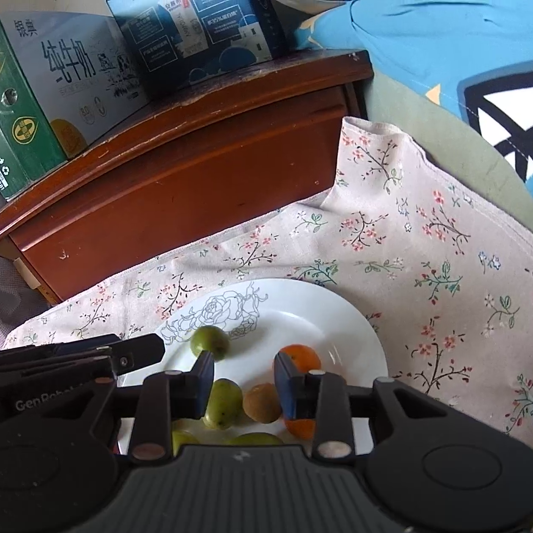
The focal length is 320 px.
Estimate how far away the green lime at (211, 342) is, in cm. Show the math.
Physical size ~ 3.3 cm
Edge pixels: (189, 338), (230, 346)
Size in pixels = sqrt((230 - 189)**2 + (346 - 338)**2) = 42 px
Distance = focal length * physical size / size in pixels = 320 * 3.3 / 42 = 25.1 cm
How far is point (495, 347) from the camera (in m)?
0.165
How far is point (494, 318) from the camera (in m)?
0.169
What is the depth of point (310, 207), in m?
0.333
